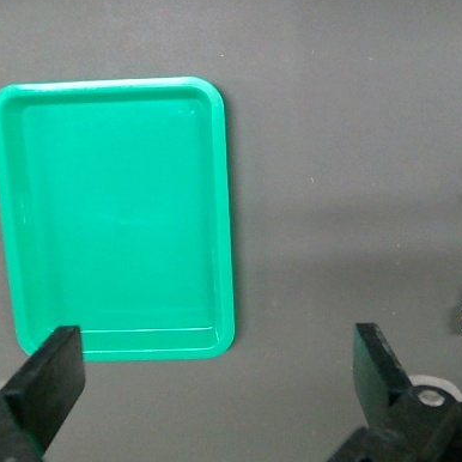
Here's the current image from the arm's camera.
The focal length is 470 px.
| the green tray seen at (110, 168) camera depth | 54.9 centimetres |
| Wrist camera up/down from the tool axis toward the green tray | Up |
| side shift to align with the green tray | Left 15.4 centimetres |
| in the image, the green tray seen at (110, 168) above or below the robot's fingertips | Above |
